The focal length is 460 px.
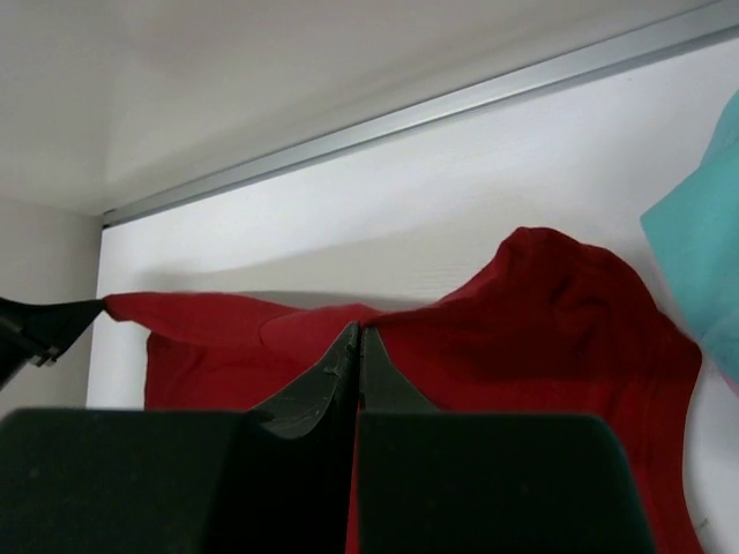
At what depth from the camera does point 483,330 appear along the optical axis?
0.345 meters

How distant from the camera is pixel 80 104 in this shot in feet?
1.406

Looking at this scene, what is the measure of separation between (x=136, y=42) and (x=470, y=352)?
13.72 inches

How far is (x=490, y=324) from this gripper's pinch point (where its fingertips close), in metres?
0.214

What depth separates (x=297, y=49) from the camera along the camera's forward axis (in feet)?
1.159

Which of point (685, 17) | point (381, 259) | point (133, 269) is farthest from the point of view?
point (133, 269)

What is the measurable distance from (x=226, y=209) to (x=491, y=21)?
38.6 cm

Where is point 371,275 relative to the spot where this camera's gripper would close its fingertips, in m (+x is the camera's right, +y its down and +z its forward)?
(-0.002, -0.018, 0.283)

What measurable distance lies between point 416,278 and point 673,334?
19.7cm

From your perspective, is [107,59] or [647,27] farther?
[107,59]

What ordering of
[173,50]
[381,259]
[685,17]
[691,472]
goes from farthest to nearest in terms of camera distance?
[381,259] > [173,50] > [685,17] > [691,472]

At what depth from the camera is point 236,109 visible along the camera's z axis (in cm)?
44.5

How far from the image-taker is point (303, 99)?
43.0cm

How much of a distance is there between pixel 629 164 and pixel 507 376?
6.91 inches

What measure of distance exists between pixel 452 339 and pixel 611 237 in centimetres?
13.7

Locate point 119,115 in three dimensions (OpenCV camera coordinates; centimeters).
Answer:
(-26.3, -15.9, 45.3)

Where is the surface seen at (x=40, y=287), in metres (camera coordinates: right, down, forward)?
(-0.565, 0.024, 0.747)

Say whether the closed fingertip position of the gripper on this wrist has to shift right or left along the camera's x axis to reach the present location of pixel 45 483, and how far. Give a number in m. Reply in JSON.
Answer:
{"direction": "left", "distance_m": 0.017}

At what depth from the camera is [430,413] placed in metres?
0.034

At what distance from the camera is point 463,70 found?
387 millimetres

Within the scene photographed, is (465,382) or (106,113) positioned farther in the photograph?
(106,113)

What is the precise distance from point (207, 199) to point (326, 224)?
0.224 m

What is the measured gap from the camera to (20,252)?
0.729 meters

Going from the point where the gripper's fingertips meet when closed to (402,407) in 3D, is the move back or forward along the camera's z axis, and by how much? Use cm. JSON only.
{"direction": "back", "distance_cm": 6.8}

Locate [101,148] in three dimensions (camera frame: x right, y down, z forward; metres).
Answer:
(-0.329, -0.148, 0.529)

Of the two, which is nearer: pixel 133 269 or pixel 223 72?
pixel 223 72

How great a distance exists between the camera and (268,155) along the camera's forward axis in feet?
1.790
